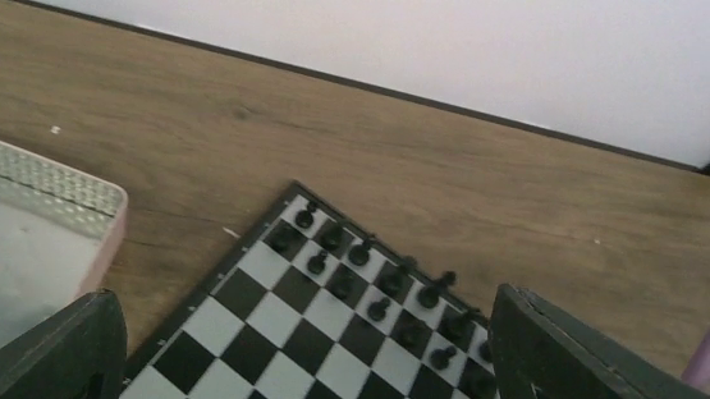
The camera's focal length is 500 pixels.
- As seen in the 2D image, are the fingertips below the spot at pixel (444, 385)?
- no
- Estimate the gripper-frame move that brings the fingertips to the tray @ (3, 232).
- left by 22.4 cm, then down by 14.6 cm, then forward by 23.2 cm
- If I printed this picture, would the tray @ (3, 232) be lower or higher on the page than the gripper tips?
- higher
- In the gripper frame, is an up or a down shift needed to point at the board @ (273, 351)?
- down
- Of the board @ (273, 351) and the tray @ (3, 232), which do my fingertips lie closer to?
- the board
